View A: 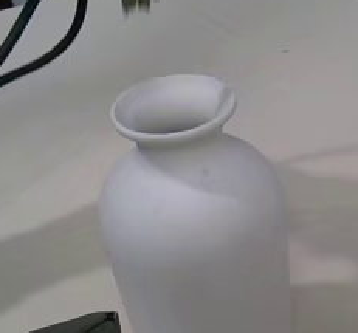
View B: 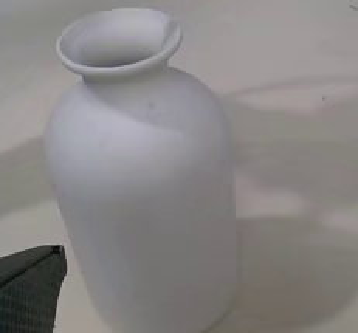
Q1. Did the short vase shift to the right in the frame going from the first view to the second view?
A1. no

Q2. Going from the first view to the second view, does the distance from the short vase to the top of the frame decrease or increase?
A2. decrease

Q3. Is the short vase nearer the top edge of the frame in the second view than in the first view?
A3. yes

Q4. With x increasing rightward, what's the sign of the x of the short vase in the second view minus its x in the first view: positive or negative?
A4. negative

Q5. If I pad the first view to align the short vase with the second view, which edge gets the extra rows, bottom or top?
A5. bottom

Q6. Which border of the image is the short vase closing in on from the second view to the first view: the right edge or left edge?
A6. right edge

